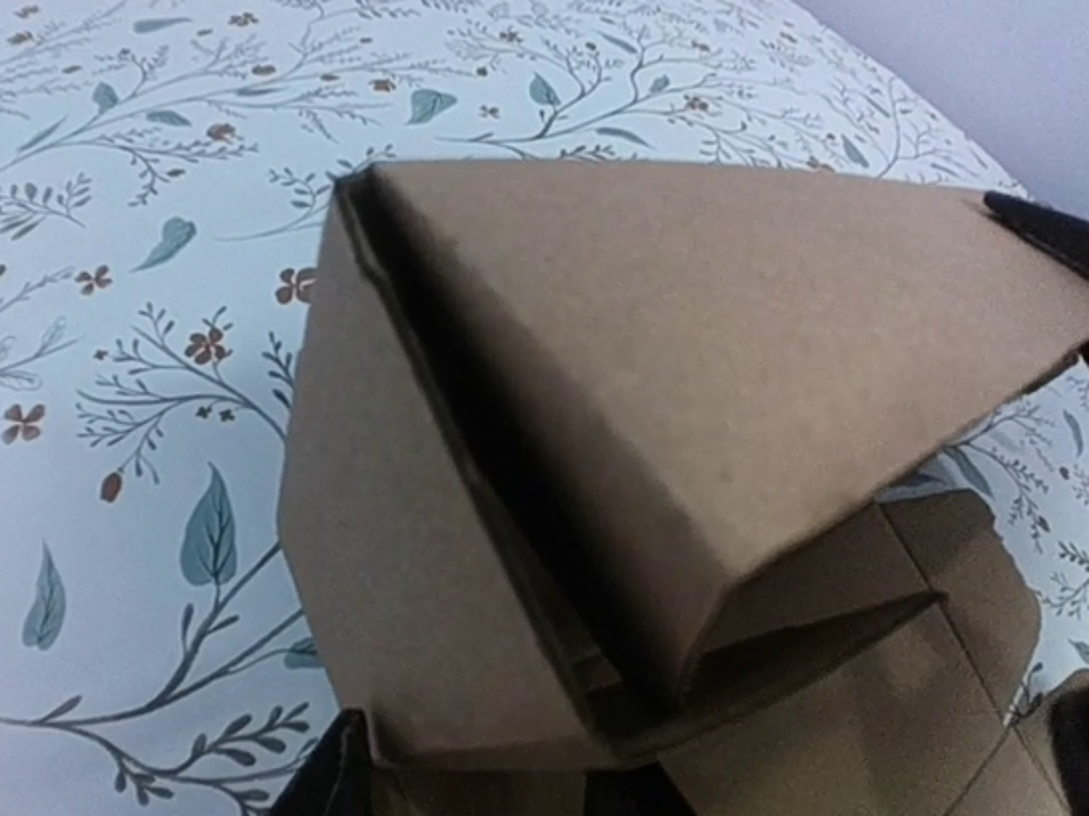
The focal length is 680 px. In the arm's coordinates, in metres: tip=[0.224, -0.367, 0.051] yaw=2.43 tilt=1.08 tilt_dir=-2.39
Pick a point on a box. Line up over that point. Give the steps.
Box: pixel (685, 383)
Where the gripper would land: (442, 766)
Gap right in the picture ≈ 0.000 m
Gap up in the picture ≈ 0.013 m
Picture right, in the arm's axes = (cos(yaw), sin(yaw)) = (cos(2.43), sin(2.43)) = (-0.757, 0.653)
Picture up, in the arm's axes = (-sin(yaw), cos(yaw)) = (-0.653, -0.757)
Move = gap right * picture right + gap up * picture up = 0.000 * (-0.757, 0.653) + 0.013 * (-0.653, -0.757) = (-0.008, -0.010) m
Target = tip + move = (0.224, -0.367) + (-0.008, -0.010) = (0.216, -0.377) m
Length of the move = sqrt((-0.008)^2 + (-0.010)^2) = 0.013 m
Lined up before moving (within 0.02 m)? 0.013 < 0.02, so yes
